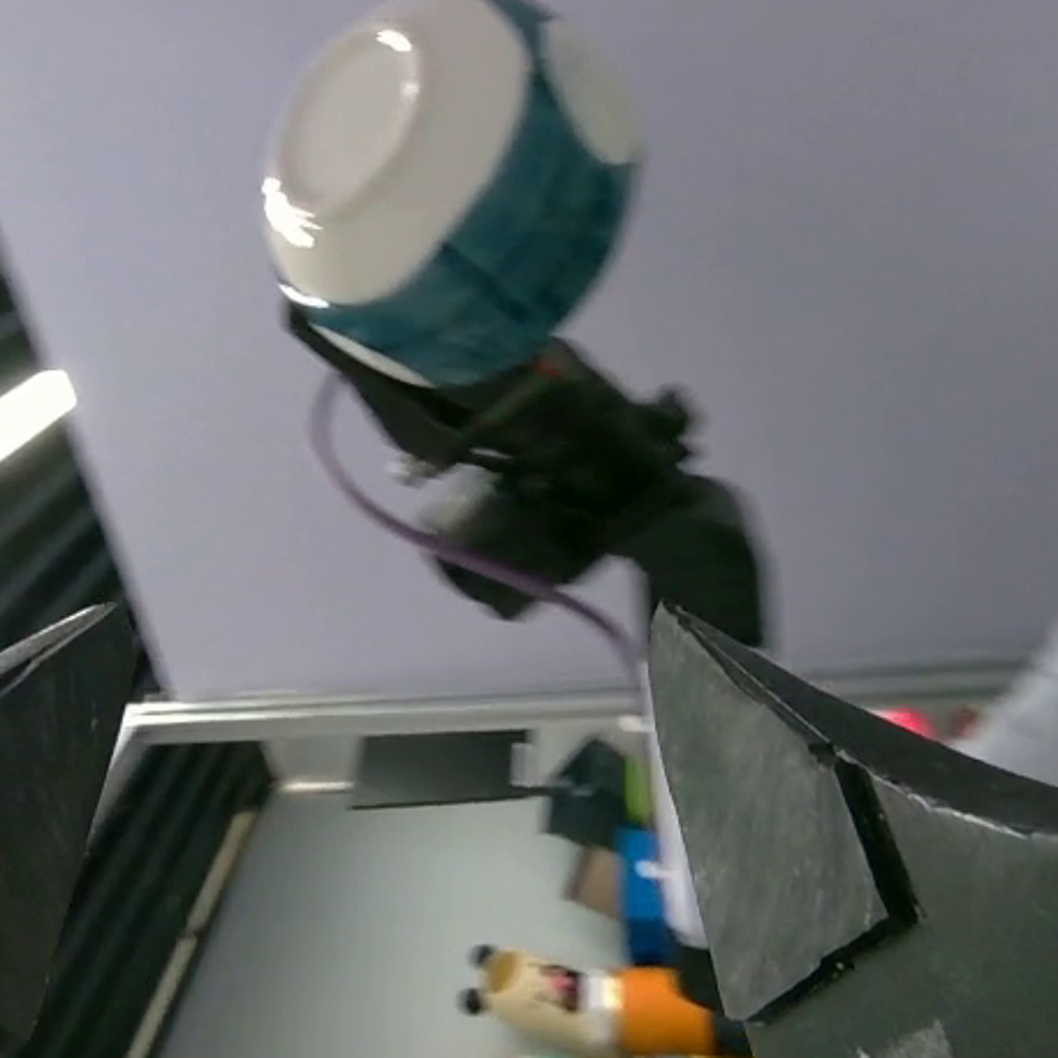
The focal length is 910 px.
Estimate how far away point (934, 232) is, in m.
0.609
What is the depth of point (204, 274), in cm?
73.7
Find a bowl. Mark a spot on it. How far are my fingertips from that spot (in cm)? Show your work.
Where the fingertips would meet: pixel (387, 626), depth ≈ 14.9 cm
Bowl: pixel (454, 158), depth ≈ 22.6 cm
Ahead = object depth − fingertip depth = 22.6 − 14.9 = 7.7 cm
Right of the fingertips ≈ 1.4 cm
Down from the fingertips ≈ -10.7 cm
Total distance = √(ahead² + right² + down²) = √(7.7² + 1.4² + (-10.7)²) = 13.3 cm
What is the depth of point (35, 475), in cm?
320.5
